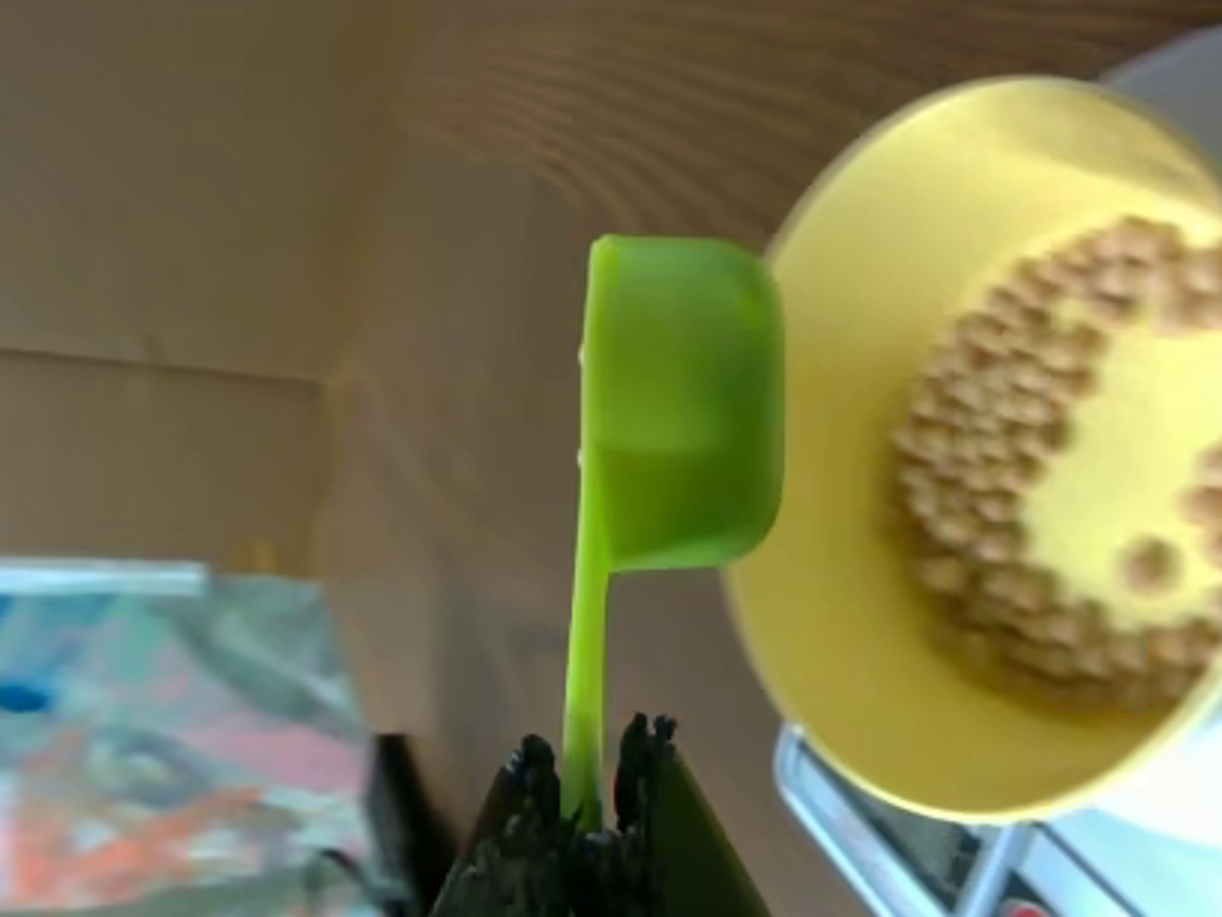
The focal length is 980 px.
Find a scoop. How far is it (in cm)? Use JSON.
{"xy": [681, 397], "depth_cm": 11.0}
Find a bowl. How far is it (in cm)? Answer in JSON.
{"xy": [1022, 160], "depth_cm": 16.7}
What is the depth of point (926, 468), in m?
0.207
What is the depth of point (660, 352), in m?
0.111
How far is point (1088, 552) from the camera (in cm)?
17.2
